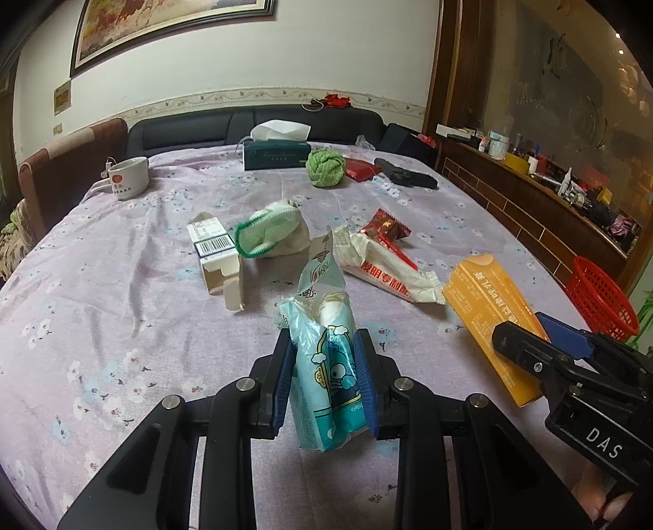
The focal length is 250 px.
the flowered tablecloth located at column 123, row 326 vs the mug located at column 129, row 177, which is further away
the mug

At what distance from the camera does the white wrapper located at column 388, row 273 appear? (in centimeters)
about 21.8 centimeters

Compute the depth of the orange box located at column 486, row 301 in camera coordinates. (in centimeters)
about 13.0 centimeters

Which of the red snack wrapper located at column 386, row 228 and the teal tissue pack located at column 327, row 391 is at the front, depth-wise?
the teal tissue pack

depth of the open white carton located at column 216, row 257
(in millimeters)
about 191 millimeters

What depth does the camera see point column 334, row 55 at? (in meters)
about 1.239 meters

